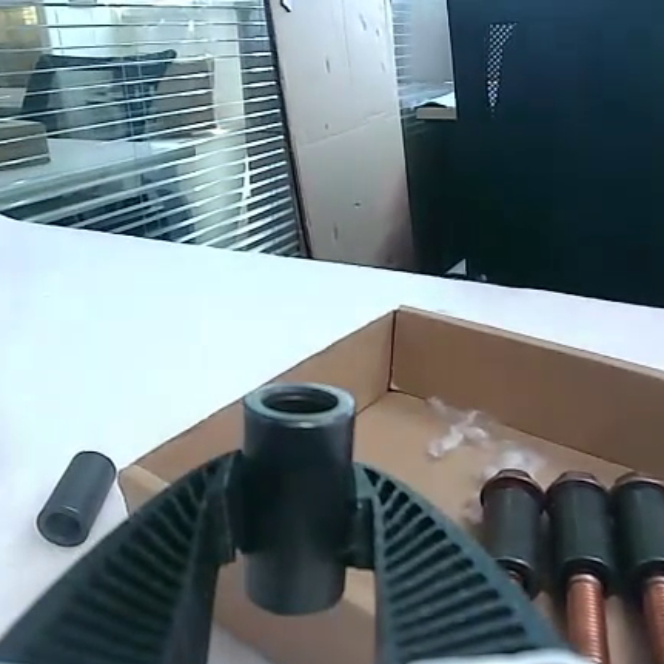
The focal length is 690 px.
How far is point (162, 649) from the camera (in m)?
0.083
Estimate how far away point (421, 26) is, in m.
1.866
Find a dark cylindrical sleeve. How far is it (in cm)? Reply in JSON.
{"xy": [299, 438], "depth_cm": 10.8}
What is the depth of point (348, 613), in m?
0.160
